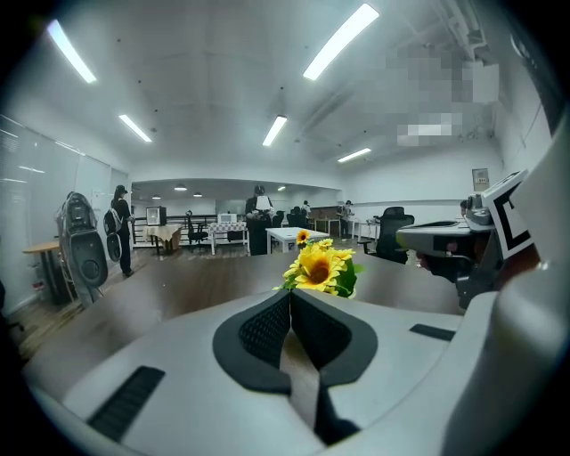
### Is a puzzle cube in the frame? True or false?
false

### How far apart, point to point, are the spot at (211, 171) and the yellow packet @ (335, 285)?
I can't spot any yellow packet.

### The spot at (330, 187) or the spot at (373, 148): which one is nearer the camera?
the spot at (373, 148)

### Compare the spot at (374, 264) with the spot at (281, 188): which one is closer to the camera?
the spot at (374, 264)

